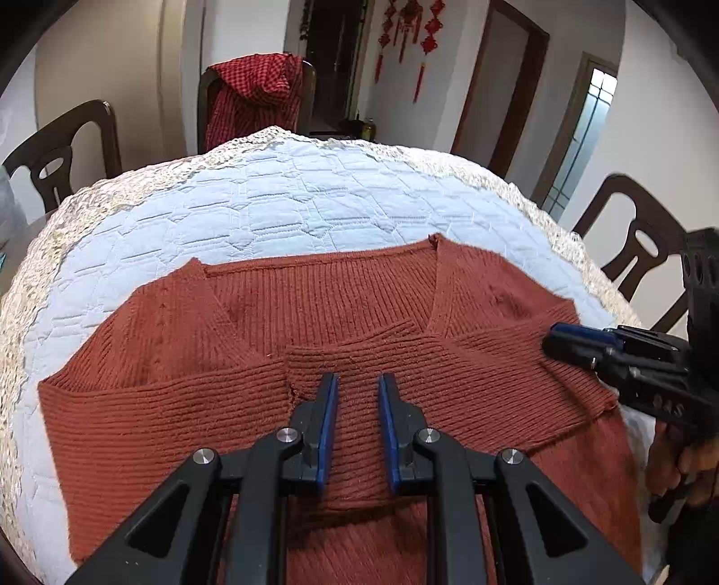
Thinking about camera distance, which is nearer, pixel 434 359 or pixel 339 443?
pixel 339 443

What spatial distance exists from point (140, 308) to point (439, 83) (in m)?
2.381

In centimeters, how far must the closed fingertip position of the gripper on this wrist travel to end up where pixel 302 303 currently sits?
5.9

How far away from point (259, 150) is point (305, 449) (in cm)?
37.4

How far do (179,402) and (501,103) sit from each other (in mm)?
3057

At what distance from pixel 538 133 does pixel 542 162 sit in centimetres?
29.3

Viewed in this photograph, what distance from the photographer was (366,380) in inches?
4.99

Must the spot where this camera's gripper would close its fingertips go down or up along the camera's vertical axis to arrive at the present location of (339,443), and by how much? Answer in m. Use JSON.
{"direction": "down", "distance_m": 0.021}

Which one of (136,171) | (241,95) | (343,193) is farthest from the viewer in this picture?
(241,95)

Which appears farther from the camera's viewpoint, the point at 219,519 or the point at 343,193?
the point at 343,193

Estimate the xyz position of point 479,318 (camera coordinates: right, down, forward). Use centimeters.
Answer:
(8.2, 0.6, 17.2)

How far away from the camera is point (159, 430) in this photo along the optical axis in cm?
9.5

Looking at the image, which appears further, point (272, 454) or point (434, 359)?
point (434, 359)

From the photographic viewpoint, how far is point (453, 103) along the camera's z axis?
5.199 feet

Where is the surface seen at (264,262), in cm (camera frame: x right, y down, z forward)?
(-6.2, -3.3, 18.0)

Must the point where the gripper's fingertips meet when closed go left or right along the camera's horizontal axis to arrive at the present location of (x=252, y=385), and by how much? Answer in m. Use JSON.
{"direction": "left", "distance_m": 0.047}

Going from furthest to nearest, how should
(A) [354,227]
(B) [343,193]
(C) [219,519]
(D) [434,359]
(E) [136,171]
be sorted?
(E) [136,171] > (B) [343,193] > (A) [354,227] > (D) [434,359] > (C) [219,519]

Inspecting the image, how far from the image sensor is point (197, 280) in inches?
6.14

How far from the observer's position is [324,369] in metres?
0.126

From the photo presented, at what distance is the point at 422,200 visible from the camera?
0.935 ft

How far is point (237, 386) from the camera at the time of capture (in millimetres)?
116

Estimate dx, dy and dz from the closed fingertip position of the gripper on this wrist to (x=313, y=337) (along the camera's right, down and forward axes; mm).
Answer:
(-22, -20, 17)

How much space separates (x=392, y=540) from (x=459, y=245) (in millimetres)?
212

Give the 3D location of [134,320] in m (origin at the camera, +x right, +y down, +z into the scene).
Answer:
(-0.133, 0.006, 0.127)

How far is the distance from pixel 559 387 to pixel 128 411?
0.244 meters

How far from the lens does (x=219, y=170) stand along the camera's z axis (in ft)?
0.910

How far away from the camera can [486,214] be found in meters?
0.295
